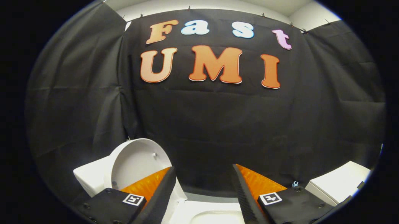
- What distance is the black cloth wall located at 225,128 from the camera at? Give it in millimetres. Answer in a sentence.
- Its depth is about 977 mm.
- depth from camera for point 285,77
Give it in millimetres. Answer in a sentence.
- The camera is 847 mm from point 285,77.
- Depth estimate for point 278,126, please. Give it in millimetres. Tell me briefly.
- Approximately 896 mm.
